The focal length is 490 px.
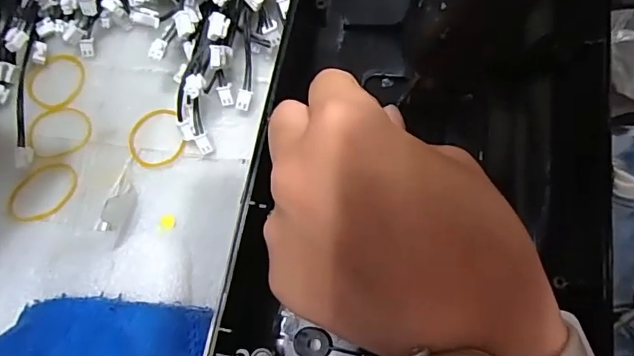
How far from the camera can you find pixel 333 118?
0.147 meters

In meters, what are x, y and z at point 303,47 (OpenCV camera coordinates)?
(-0.007, -0.065, 0.241)

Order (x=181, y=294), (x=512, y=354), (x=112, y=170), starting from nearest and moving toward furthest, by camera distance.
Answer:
(x=512, y=354) → (x=181, y=294) → (x=112, y=170)

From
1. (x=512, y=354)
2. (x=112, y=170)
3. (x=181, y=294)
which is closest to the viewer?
(x=512, y=354)

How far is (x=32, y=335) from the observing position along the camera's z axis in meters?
0.196

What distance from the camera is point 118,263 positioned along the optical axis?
214 mm

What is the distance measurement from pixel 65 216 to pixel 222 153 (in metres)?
0.077

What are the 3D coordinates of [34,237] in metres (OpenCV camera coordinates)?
(-0.128, 0.027, 0.220)

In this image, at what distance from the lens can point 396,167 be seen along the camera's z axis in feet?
0.466

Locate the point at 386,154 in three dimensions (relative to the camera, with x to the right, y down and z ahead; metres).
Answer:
(0.020, -0.007, 0.143)

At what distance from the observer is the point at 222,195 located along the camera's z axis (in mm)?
227

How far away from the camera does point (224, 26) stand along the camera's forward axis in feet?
0.672

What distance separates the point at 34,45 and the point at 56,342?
0.149 m

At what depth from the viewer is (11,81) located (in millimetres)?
246

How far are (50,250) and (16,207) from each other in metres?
0.029

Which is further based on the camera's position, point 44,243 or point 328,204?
point 44,243

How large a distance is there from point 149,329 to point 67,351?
3.3 cm

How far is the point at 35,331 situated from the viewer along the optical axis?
0.645 feet

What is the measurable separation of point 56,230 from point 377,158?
0.161m

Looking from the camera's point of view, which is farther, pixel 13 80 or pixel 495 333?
pixel 13 80

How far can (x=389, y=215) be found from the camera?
0.137m

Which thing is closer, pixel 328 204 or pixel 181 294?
pixel 328 204

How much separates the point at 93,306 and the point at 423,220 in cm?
14.6
